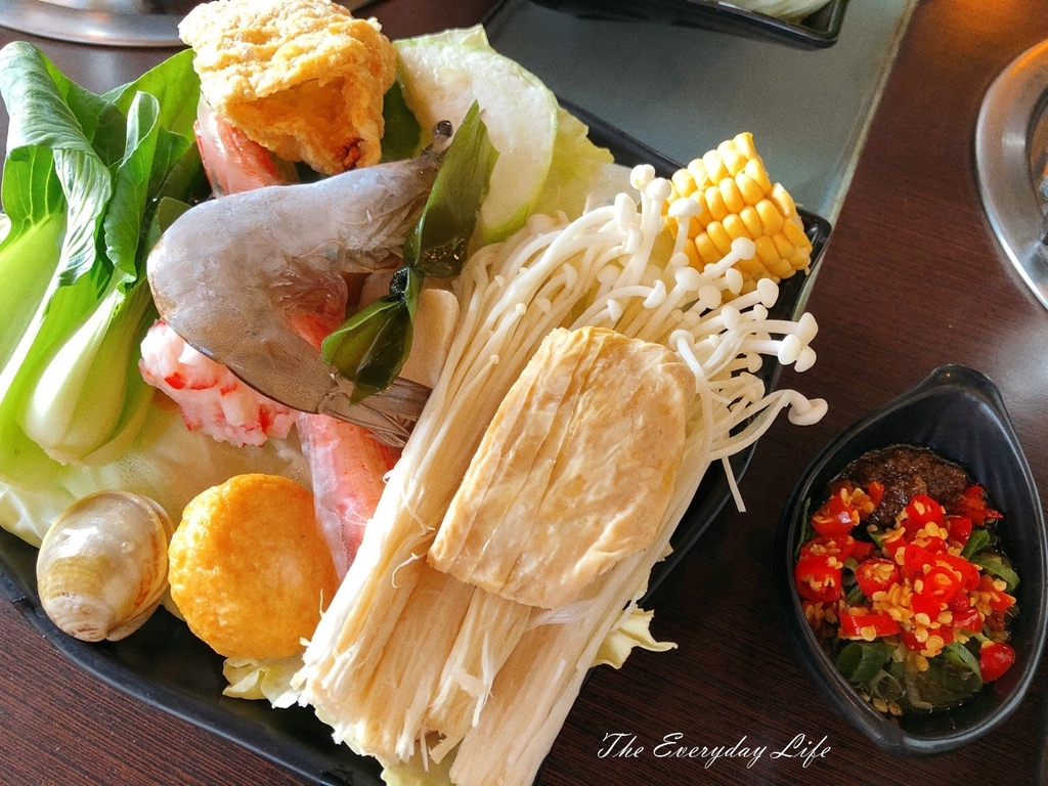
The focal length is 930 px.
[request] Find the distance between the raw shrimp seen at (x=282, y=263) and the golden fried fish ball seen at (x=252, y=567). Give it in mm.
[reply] approx. 69 mm
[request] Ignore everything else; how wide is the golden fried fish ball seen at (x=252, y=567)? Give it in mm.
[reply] approx. 40 mm
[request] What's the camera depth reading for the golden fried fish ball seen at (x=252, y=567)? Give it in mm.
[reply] approx. 204 mm
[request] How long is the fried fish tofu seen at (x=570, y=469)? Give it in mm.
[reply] approx. 62 mm
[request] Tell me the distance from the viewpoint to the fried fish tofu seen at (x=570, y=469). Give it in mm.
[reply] approx. 193 mm
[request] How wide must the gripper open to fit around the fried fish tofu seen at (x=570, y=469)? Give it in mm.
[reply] approx. 41 mm
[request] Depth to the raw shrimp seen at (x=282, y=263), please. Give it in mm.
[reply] approx. 213 mm
